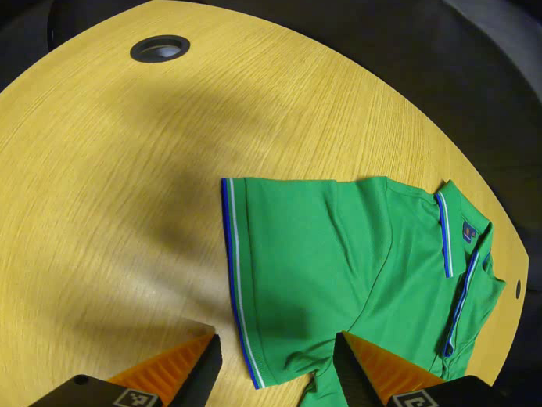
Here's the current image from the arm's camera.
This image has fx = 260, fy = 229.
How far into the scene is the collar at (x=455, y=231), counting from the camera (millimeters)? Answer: 232
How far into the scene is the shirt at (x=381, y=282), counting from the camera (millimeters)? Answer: 181
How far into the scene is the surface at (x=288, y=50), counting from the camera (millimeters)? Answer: 226
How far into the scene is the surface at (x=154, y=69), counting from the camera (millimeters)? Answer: 166
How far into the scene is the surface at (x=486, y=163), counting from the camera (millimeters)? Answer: 301
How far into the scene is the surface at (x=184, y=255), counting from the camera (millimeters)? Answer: 139
